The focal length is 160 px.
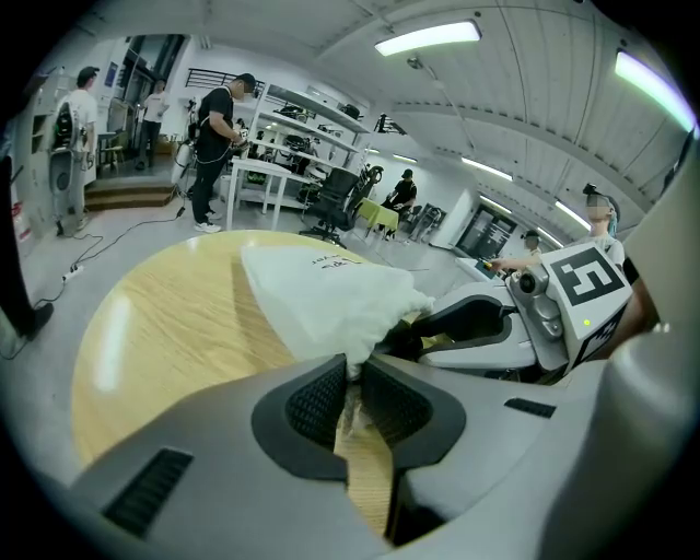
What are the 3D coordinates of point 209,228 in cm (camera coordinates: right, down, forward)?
(-147.0, -49.9, 138.8)

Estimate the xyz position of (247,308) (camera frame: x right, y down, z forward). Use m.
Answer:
(-0.130, 0.042, 0.189)

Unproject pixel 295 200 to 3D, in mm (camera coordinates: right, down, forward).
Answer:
(-1002, -1385, 2821)

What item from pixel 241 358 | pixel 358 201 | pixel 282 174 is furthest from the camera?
pixel 358 201

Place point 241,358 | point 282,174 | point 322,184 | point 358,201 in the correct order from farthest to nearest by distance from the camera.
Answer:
point 322,184 → point 358,201 → point 282,174 → point 241,358

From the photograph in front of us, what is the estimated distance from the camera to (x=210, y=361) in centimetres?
12.7

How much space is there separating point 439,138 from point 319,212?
416.6 centimetres

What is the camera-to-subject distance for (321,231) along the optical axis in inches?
85.86

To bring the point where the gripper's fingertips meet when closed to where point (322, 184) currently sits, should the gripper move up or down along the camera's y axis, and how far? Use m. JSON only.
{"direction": "up", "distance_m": 1.596}

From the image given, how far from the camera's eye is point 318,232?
2164 millimetres

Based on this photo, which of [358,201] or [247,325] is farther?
[358,201]

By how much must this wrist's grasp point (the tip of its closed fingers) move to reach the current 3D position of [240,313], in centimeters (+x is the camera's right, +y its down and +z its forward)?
(-14.4, -0.7, 7.1)

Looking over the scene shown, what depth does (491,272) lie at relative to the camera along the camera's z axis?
2.647 ft

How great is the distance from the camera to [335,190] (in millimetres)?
2261

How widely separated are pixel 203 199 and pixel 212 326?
1.931m

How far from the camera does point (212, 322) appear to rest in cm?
15.6

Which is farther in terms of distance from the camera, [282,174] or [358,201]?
[358,201]

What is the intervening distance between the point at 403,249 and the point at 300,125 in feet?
10.175

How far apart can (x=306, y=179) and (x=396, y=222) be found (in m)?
2.047

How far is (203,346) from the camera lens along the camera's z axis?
133 mm

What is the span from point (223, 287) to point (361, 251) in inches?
98.35

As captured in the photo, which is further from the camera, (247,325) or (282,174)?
(282,174)

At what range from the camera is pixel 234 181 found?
4.091ft

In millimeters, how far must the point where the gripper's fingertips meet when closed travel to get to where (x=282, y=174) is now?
1864

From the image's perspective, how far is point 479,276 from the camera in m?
0.731

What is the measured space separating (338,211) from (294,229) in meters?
0.791
